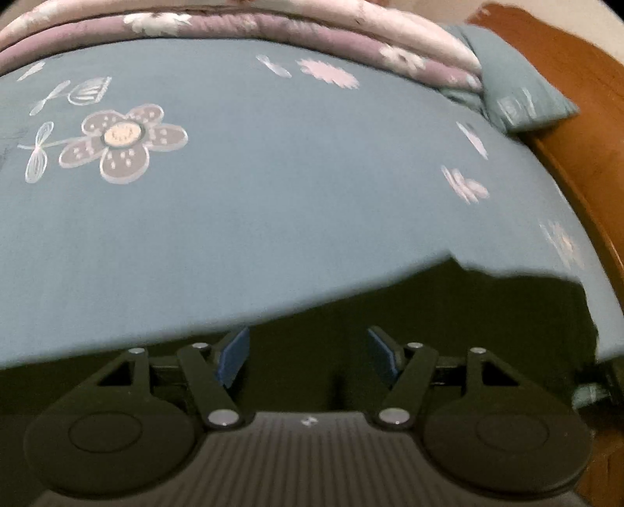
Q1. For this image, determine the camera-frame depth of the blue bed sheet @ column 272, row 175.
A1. approximately 31.3 cm

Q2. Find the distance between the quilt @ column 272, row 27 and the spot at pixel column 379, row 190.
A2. approximately 59.8 cm

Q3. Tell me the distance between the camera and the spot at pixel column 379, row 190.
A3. approximately 35.7 cm

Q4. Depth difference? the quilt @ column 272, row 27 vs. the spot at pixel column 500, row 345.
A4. approximately 30.7 cm

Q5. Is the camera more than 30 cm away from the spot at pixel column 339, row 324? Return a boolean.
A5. false

